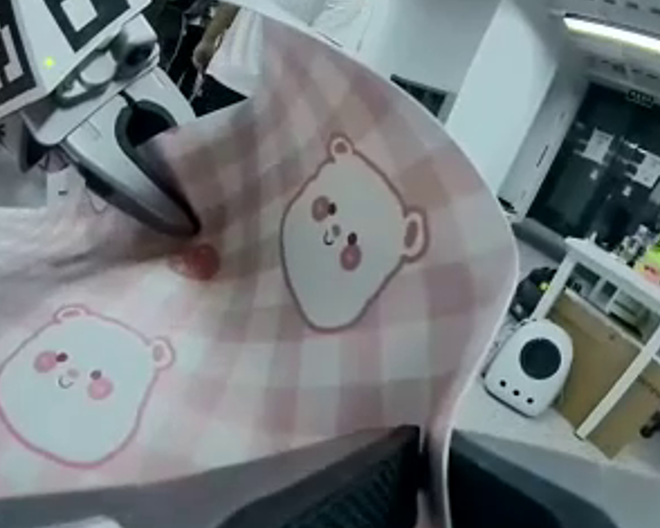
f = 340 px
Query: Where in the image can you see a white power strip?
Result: This photo doesn't show any white power strip.
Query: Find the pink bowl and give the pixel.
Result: I can't find the pink bowl in this picture.
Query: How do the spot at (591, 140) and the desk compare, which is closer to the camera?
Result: the desk
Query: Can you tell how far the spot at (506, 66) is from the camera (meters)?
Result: 2.65 m
